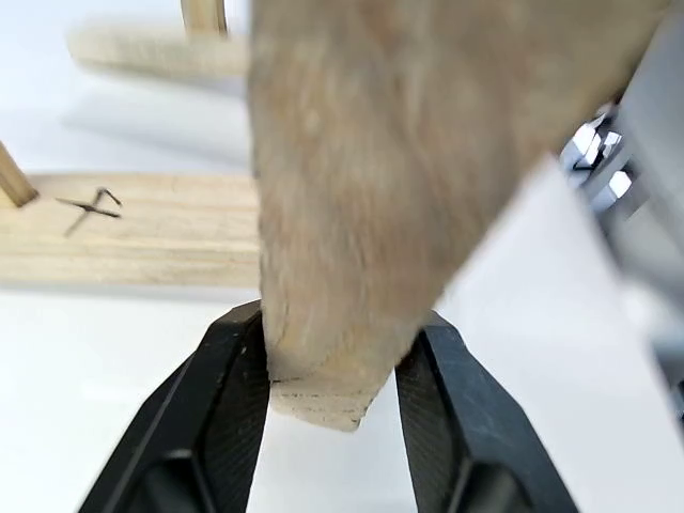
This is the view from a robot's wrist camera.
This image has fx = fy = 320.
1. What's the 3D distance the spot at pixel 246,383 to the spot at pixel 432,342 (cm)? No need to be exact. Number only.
4
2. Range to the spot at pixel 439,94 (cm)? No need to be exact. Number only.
4
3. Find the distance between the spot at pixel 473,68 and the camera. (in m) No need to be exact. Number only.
0.04
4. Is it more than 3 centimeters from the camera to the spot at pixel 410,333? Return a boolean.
true
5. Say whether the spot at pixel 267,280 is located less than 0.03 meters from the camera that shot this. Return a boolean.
false
